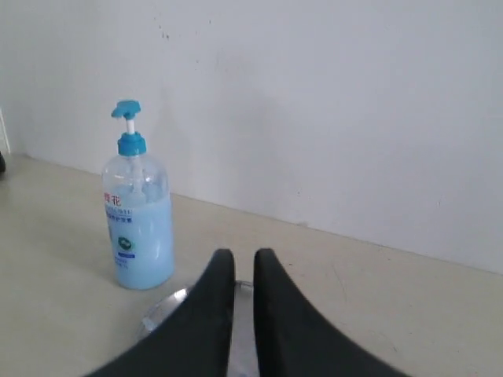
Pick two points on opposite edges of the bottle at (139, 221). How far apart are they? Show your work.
Real size ≈ 27.4 cm
Edges: (124, 100), (148, 288)
Size in the image = sqrt((148 - 124)^2 + (288 - 100)^2) = 190 px
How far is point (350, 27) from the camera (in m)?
0.56
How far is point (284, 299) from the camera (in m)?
0.09
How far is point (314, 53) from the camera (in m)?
0.59
